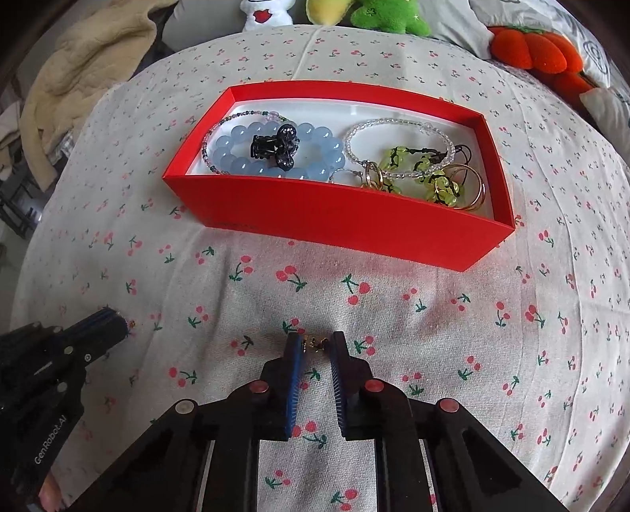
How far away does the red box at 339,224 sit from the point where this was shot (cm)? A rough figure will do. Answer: 12 cm
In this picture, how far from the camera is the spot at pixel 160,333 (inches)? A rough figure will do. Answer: 5 in
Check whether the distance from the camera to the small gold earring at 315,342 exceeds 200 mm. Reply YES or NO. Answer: NO
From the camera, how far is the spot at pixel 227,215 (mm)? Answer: 135 mm
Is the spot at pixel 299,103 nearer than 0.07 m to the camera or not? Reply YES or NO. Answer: NO
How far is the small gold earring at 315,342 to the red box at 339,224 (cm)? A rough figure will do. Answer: 6 cm
